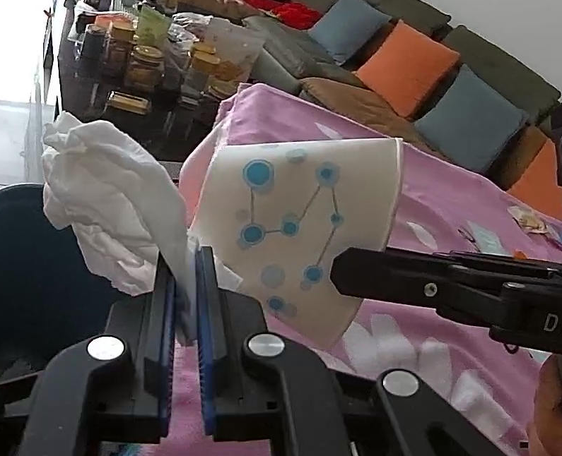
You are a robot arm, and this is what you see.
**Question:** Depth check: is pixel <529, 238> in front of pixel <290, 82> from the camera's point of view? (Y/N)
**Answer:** Y

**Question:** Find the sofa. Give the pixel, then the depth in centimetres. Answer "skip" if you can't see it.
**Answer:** <499, 68>, 182.4 cm

